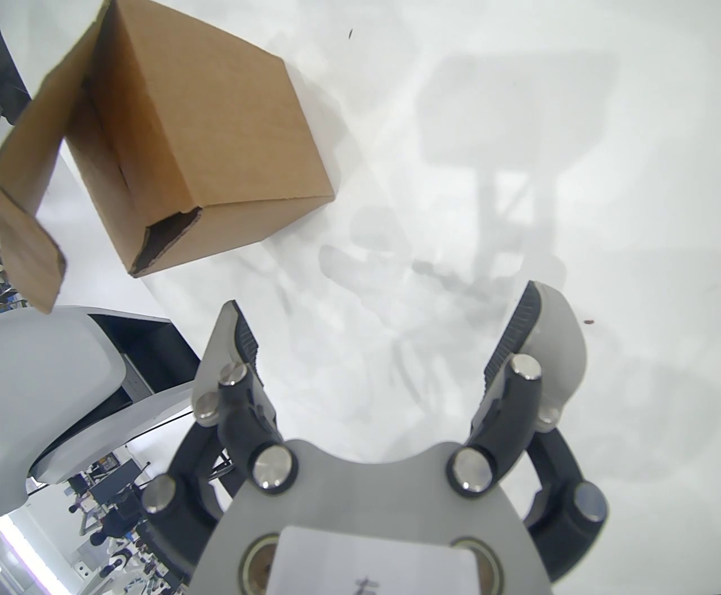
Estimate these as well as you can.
In camera coordinates, point (515, 189) has a depth of 0.114 m.
The distance from point (258, 246) to point (445, 434) is 0.184 m.
The depth at point (445, 434) is 0.177 m.
Point (552, 395) has a depth from the camera of 0.071 m.
From the lens, point (110, 177) is about 0.097 m away.
Point (463, 13) has a depth from the camera of 0.101 m.
Measured in 3D, the distance from point (463, 13) to point (552, 395) is 0.139 m.
